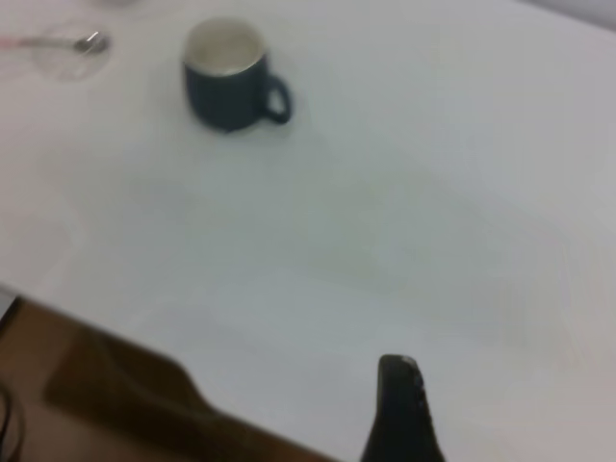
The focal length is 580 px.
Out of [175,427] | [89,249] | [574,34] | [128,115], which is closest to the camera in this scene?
[89,249]

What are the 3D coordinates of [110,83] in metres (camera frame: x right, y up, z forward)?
(-0.219, 0.174, 0.673)

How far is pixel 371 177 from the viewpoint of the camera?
620 millimetres

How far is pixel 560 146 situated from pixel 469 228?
0.490 ft

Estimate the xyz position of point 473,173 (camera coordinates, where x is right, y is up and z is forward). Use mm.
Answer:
(181, 66, 623)

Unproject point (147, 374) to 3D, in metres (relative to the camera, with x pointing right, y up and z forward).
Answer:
(-0.345, -0.310, 1.311)

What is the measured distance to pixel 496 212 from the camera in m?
0.603

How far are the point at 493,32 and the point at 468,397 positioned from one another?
0.441 meters

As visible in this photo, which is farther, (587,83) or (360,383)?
(587,83)

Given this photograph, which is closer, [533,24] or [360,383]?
[360,383]

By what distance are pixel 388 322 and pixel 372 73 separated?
301mm

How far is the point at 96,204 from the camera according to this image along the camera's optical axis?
60.3 cm

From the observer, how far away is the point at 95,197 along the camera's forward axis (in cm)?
60.7

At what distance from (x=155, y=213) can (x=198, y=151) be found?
0.085 metres

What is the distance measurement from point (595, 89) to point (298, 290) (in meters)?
0.418

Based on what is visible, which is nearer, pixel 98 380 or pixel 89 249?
pixel 89 249

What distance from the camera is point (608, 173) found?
24.57 inches

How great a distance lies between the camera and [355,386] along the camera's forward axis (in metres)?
0.523

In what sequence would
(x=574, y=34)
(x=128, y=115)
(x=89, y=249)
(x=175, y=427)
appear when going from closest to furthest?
(x=89, y=249) → (x=128, y=115) → (x=574, y=34) → (x=175, y=427)

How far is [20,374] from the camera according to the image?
1311 millimetres

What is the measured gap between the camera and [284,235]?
58.9 cm

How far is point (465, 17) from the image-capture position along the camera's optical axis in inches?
28.45

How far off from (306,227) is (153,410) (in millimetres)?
853
